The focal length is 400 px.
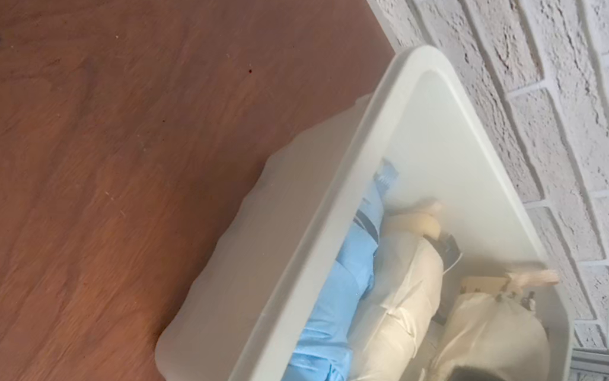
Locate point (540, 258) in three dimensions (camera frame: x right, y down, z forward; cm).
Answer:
(18.4, 5.0, 29.0)

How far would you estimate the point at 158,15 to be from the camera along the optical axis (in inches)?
11.06

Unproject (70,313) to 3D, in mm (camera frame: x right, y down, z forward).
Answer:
(-127, 64, 224)

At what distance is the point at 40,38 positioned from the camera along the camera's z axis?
0.238m

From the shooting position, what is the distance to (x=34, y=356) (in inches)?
8.35

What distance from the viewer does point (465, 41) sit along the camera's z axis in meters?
0.440

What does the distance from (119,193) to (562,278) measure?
67.8cm

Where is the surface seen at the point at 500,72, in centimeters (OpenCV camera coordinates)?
(22.0, -12.1, 44.3)

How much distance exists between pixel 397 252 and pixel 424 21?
0.281 meters

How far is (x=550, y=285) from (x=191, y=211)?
0.287 m

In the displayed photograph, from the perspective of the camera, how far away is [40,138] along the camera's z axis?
23.0cm

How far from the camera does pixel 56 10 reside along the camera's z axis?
24.5 centimetres

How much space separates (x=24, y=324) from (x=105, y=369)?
0.046m

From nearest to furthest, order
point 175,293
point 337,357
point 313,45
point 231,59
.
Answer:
point 337,357
point 175,293
point 231,59
point 313,45

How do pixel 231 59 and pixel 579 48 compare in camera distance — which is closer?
pixel 231 59

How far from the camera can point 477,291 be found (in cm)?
30.6

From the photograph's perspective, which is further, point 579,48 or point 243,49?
point 579,48

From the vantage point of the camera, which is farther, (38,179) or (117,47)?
(117,47)

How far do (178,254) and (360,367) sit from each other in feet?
0.440

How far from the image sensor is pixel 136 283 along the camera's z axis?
24.7cm

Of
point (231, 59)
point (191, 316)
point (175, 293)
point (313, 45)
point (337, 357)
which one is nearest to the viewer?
point (337, 357)

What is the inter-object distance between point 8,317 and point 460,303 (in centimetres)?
28.5

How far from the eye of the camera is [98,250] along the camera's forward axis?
23.8 cm
